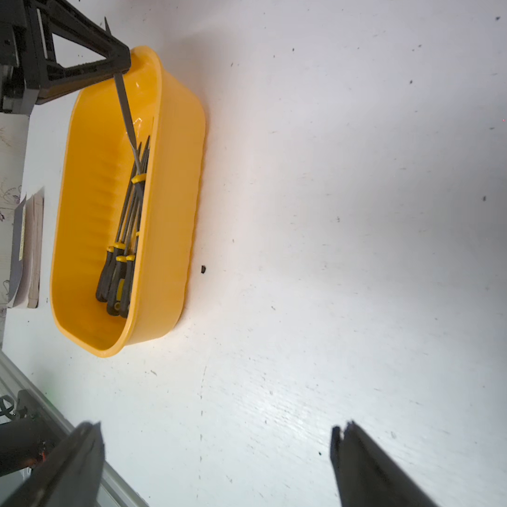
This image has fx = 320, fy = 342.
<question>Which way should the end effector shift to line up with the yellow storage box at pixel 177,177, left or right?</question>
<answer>left</answer>
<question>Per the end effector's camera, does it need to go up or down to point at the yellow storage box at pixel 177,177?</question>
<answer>up</answer>
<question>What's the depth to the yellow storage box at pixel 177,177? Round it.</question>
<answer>about 26cm</answer>
